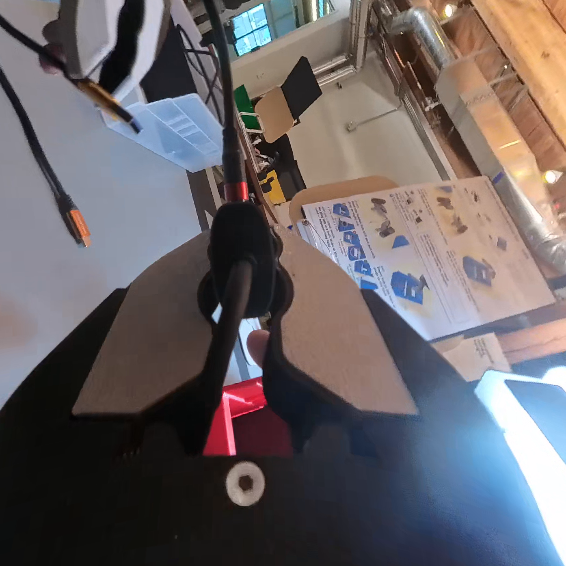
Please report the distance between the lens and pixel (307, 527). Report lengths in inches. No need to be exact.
Roughly 2 inches.
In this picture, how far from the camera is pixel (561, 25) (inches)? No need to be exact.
Roughly 113 inches.
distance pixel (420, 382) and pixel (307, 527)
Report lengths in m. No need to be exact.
Roughly 0.04 metres.
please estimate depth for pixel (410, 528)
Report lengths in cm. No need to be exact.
Roughly 5 centimetres.
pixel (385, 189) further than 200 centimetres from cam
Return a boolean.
False
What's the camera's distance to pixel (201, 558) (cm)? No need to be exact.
Roughly 4 centimetres.
